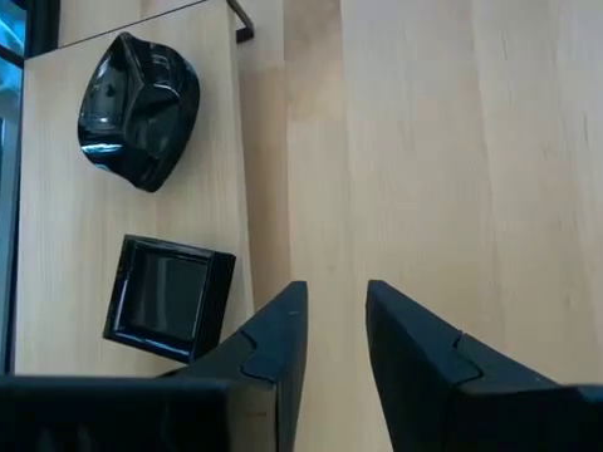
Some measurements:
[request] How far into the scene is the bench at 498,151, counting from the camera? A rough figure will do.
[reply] Approximately 10 in.
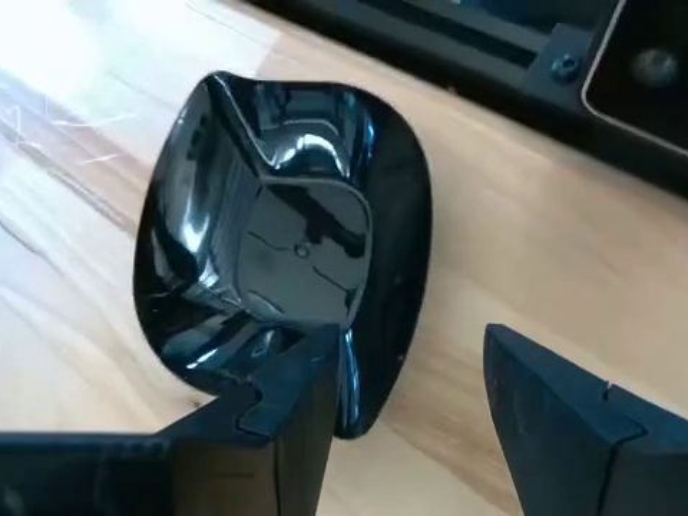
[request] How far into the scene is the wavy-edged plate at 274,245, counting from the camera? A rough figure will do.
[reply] Approximately 6 in.
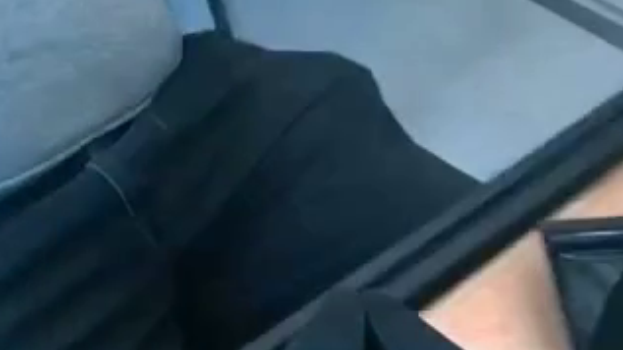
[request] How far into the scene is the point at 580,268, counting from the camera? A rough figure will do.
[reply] Approximately 8 in.
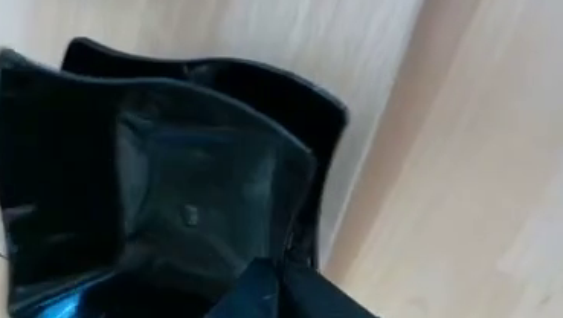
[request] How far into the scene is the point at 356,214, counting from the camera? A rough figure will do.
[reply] Approximately 8 in.
